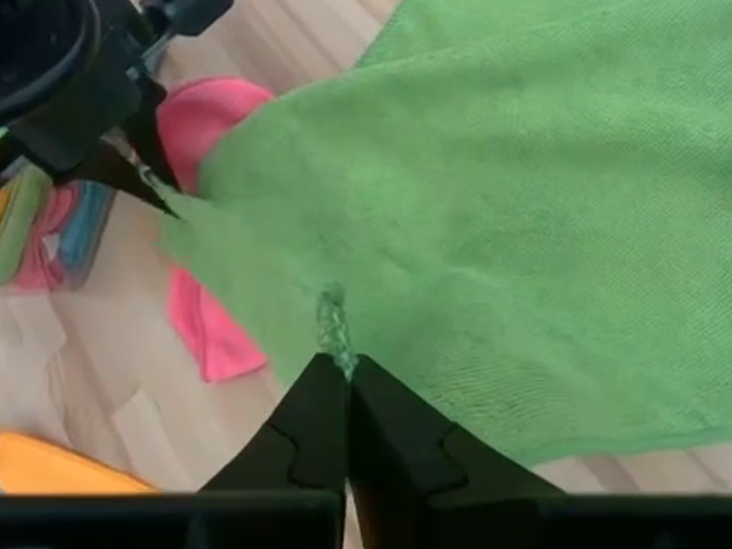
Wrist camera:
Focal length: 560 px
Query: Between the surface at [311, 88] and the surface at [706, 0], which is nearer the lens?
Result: The surface at [706, 0] is closer to the camera.
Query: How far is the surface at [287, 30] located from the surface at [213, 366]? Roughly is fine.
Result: My estimate is 23 cm.
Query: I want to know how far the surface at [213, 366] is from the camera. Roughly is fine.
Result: Approximately 36 cm.
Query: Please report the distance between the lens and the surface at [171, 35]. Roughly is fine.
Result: It's roughly 26 cm from the lens.
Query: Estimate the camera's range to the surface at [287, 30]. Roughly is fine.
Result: It's roughly 37 cm from the lens.
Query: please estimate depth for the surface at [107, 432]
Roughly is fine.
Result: Roughly 40 cm from the viewpoint.
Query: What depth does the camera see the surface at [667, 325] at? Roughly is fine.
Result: 27 cm from the camera.
